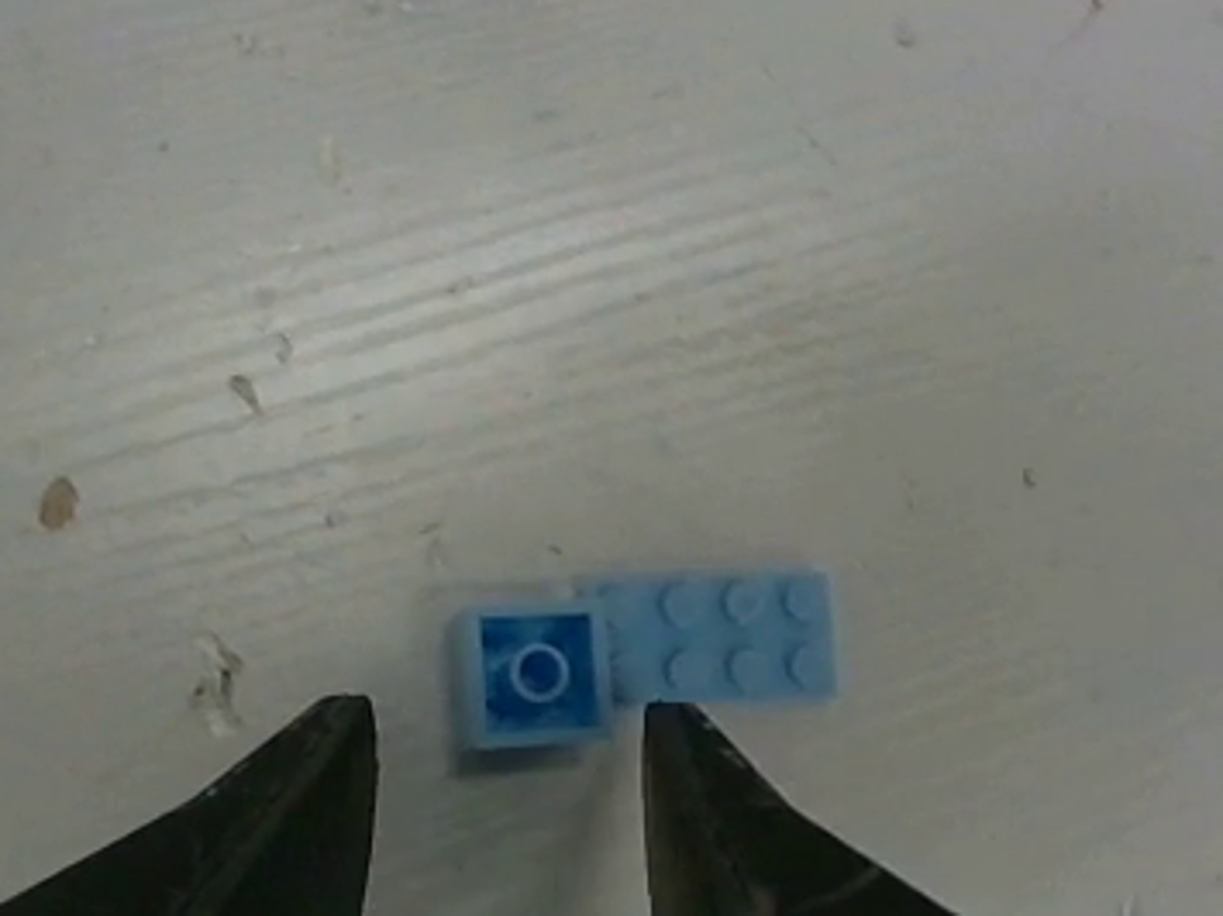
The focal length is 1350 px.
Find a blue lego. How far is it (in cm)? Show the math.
Location: (525, 659)
Opposite edges: (458, 682), (605, 669)
Size in the image = sqrt((605 - 458)**2 + (682 - 669)**2) = 148 px
Actual size ~ 1.7 cm
Depth = focal length * actual size / size in the image = 1350 * 1.7 / 148 = 15.5 cm
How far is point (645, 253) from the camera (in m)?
0.173
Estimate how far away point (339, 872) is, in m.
0.126
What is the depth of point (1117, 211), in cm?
19.4
